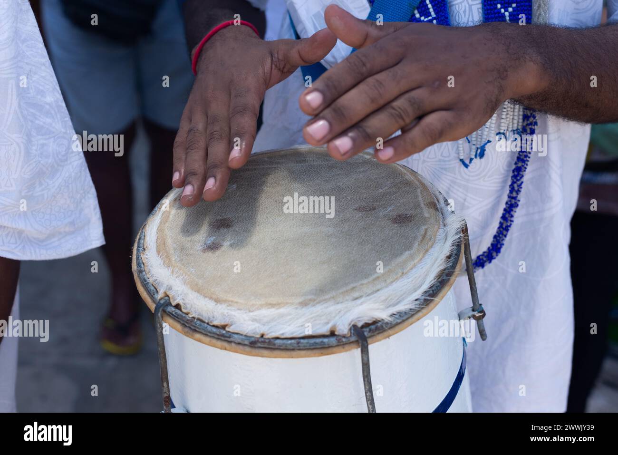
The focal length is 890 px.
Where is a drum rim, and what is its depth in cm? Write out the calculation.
Pixel: (293, 343)
Edge pixels: (152, 308), (441, 298)
Span in the image = sqrt((441 - 152)**2 + (308 - 298)**2) = 289 px
Actual span ~ 22.4 cm
Distance from the camera = focal length * actual span / span in the image = 890 * 22.4 / 289 = 69.0 cm
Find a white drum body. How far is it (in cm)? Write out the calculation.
Pixel: (325, 376)
Edge pixels: (169, 384), (463, 366)
Span in the image = sqrt((463 - 169)**2 + (384 - 366)**2) = 295 px
Actual span ~ 23.9 cm
Distance from the camera = focal length * actual span / span in the image = 890 * 23.9 / 295 = 72.1 cm
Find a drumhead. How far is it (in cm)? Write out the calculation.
Pixel: (301, 246)
Edge pixels: (140, 261), (459, 228)
Span in the image = sqrt((459 - 140)**2 + (261 - 228)**2) = 321 px
Actual span ~ 27.1 cm
Distance from the camera = focal length * actual span / span in the image = 890 * 27.1 / 321 = 75.1 cm
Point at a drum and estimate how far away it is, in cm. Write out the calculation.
Pixel: (308, 290)
Edge pixels: (138, 285), (474, 293)
Span in the image = sqrt((474 - 138)**2 + (293 - 285)**2) = 336 px
Actual span ~ 27.7 cm
Distance from the camera = focal length * actual span / span in the image = 890 * 27.7 / 336 = 73.4 cm
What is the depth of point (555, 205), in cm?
92.4
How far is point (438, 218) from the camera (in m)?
0.770
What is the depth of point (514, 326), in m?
0.989
